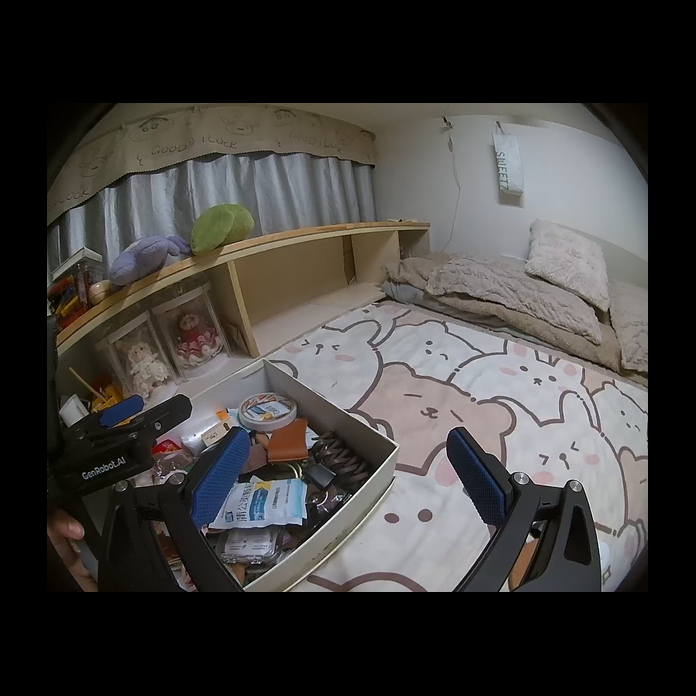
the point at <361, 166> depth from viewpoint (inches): 37
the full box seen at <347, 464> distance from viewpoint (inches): 10
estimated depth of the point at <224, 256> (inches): 16
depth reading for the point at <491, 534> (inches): 8
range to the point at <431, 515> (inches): 10
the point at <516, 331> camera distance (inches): 24
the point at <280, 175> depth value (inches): 27
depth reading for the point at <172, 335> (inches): 18
